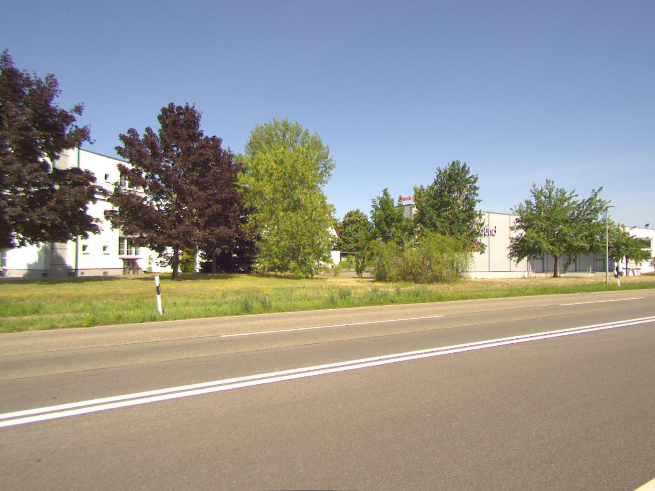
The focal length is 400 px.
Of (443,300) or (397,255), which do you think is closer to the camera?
(443,300)

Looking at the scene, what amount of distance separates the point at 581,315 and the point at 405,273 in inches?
551

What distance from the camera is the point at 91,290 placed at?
620 inches

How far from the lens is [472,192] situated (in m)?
30.4

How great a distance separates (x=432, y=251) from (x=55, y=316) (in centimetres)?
1855

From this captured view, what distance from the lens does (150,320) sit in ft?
31.3

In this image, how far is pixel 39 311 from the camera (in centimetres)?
1129

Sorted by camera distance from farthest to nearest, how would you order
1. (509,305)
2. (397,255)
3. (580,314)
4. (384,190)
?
(384,190) > (397,255) > (509,305) > (580,314)

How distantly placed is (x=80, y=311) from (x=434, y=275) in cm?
1874

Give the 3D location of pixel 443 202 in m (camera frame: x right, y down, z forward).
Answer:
(8.65, -3.11, 30.60)

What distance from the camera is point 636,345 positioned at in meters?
6.70

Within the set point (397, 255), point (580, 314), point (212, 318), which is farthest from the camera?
point (397, 255)

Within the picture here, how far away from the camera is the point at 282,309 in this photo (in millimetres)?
11677

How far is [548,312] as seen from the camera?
10.7m

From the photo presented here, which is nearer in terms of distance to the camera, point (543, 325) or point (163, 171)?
point (543, 325)

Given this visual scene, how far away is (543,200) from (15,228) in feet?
129

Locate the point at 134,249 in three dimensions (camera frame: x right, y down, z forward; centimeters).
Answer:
(-1724, 35, 3524)

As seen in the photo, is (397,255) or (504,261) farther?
(504,261)

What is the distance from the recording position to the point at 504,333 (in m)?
7.50

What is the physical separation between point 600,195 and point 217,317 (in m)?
36.6

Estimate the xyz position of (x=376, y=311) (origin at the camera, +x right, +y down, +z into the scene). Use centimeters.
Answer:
(132, 173, 1099)

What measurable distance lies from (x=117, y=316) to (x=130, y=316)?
0.92 feet

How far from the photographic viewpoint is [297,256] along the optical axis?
92.3 ft
